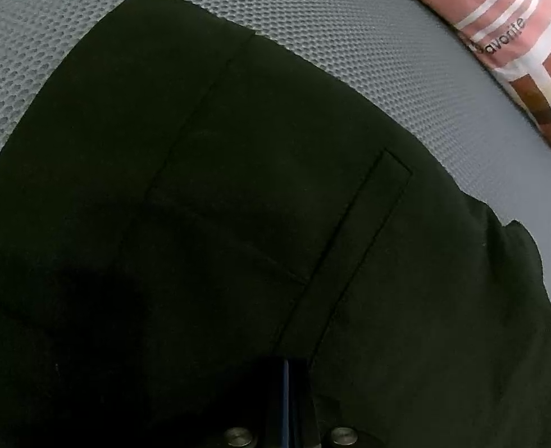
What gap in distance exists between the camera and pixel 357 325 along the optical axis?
0.438 feet

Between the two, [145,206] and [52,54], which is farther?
[52,54]

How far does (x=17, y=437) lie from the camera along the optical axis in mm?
76

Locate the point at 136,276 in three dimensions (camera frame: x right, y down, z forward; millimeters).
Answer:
(-44, 16, 102)

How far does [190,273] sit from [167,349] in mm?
26

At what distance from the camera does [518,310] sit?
0.17 m

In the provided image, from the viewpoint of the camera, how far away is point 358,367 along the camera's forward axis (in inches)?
5.07

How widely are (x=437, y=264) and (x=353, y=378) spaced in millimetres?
73

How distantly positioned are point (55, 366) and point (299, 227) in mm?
100

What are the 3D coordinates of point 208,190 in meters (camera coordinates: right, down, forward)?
(-0.023, -0.012, 0.118)

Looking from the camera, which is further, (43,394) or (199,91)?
(199,91)

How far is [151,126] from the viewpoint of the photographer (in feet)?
0.37

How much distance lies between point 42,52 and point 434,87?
0.929 ft

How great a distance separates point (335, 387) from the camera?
0.12 metres

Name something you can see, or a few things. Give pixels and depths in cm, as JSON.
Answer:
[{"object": "black pants", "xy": [222, 212], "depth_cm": 11.9}]

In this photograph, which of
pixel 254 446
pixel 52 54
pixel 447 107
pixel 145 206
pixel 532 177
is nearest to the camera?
pixel 254 446

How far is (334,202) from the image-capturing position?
0.460 ft

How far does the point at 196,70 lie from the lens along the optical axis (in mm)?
124
